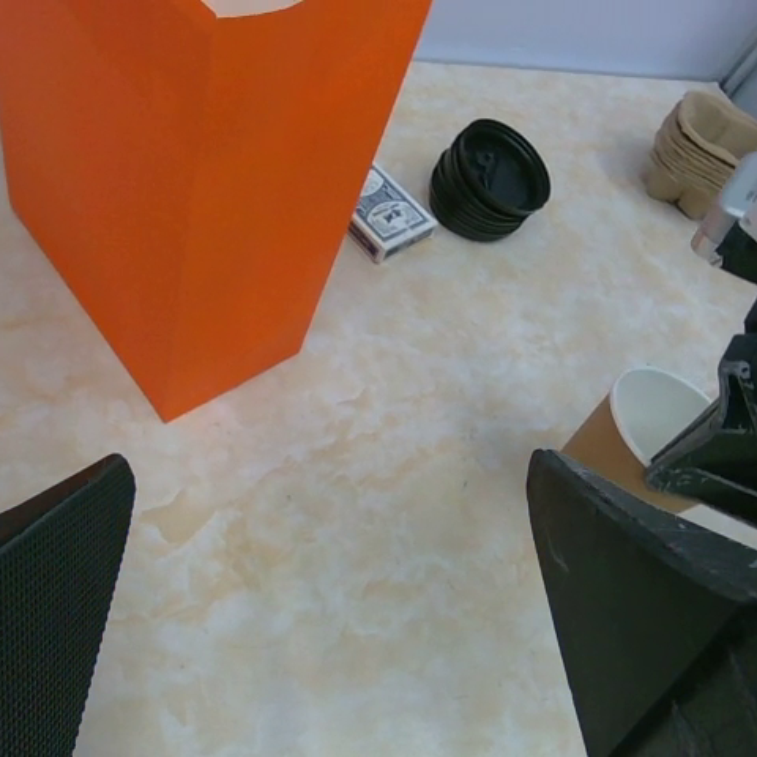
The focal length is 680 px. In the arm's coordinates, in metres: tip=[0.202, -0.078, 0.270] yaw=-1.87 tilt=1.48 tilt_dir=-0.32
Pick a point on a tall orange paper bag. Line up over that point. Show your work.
Tall orange paper bag: pixel (186, 190)
Spot straight below the gripper: (212, 690)
Error right in the picture ≈ -0.045 m
Error up in the picture ≈ 0.149 m
Picture right, in the arm's axes = (cos(yaw), sin(yaw)) = (cos(-1.87), sin(-1.87)) = (-0.295, -0.956)
Picture up, in the arm's axes = (-sin(yaw), cos(yaw)) = (0.956, -0.295)
Move = error right × picture right + error up × picture up = -0.045 × (-0.295, -0.956) + 0.149 × (0.956, -0.295) = (0.156, -0.001) m
New position = tip + move = (0.202, -0.078) + (0.156, -0.001) = (0.358, -0.079) m
Distance to move = √(0.156² + (-0.001)²) = 0.156 m
Lined up already (within 0.02 m)? 0.156 ≥ 0.02, so no
